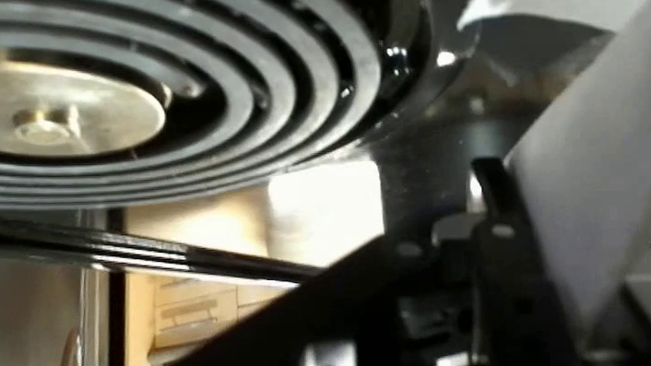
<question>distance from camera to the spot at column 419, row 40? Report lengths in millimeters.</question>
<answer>183 mm</answer>
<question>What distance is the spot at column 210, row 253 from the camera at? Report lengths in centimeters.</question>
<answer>44.0 cm</answer>
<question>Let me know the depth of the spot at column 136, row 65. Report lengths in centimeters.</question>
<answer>16.5 cm</answer>
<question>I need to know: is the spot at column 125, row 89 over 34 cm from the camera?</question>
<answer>nope</answer>
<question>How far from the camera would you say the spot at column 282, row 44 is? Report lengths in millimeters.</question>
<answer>166 mm</answer>
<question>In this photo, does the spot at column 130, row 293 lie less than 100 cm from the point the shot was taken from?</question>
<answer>nope</answer>
